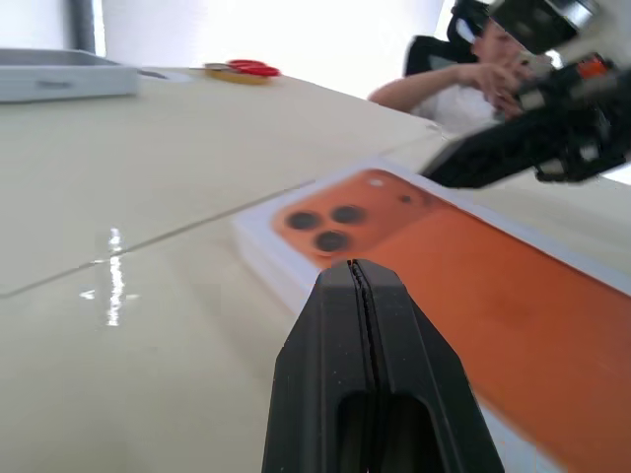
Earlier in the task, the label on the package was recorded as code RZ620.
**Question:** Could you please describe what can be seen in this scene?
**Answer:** A dark gripper points over a glossy, pale tabletop toward a white box with an orange phone pictured on its top. Another dark robotic gripper reaches in from the right, and a person is blurred in the background. A grey tray-like object and something red and yellow sit farther back on the table.

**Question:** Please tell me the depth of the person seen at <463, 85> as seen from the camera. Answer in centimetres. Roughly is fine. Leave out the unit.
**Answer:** 92

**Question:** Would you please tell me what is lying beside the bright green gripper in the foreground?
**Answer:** The gripper in the foreground is actually black, and a white box with an orange phone design lies beside it.

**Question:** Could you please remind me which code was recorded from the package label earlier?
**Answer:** The code recorded from the package label was RZ620.

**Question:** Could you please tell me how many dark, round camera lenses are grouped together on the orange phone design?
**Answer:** Three lenses.

